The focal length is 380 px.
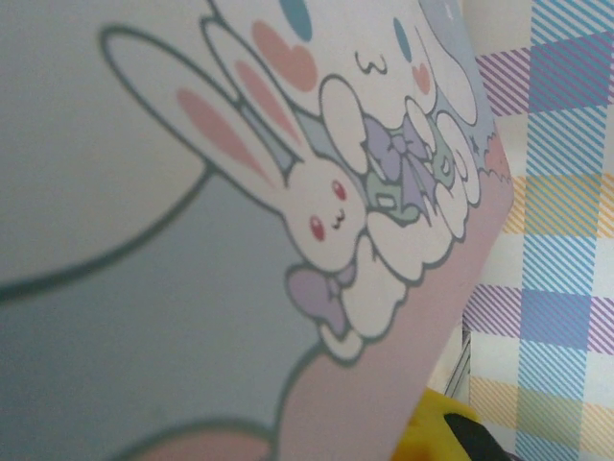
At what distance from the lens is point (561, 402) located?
594mm

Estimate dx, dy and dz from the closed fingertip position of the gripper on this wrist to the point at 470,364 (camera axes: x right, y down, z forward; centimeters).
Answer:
(29.8, 19.9, 56.9)

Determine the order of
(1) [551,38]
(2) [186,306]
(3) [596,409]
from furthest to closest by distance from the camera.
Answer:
(3) [596,409] → (1) [551,38] → (2) [186,306]

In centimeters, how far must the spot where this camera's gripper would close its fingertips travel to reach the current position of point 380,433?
3.7

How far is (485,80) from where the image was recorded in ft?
1.79

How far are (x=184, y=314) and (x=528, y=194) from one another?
625mm

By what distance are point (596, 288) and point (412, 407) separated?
0.62 metres

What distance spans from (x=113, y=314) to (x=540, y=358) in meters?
0.72

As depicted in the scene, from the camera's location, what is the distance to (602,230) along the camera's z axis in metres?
0.51

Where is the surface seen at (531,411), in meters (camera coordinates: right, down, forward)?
(0.386, 0.301, 0.624)

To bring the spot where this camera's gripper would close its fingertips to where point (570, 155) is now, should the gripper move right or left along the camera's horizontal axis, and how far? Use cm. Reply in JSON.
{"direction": "right", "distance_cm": 36.8}

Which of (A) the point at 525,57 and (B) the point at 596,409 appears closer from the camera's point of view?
(A) the point at 525,57

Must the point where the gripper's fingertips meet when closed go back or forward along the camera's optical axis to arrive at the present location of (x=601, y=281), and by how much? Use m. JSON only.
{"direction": "forward", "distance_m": 0.434}

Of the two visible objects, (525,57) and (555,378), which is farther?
(555,378)

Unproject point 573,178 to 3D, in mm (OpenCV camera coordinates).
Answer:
(376, -74, 516)

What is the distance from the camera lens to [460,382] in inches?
23.85

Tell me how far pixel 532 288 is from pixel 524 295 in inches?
0.67

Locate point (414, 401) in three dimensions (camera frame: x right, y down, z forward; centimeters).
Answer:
(2.0, 3.0, 6.6)

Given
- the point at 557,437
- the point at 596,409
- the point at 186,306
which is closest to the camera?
the point at 186,306

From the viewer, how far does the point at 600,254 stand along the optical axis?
1.706 ft

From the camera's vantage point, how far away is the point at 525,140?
536mm

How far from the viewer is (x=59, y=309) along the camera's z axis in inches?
1.04

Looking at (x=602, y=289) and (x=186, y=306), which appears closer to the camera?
(x=186, y=306)

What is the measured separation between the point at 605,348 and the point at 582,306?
6.7 centimetres

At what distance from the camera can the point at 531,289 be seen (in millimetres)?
578

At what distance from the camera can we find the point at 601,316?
537 millimetres

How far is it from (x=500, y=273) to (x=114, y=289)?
661 millimetres
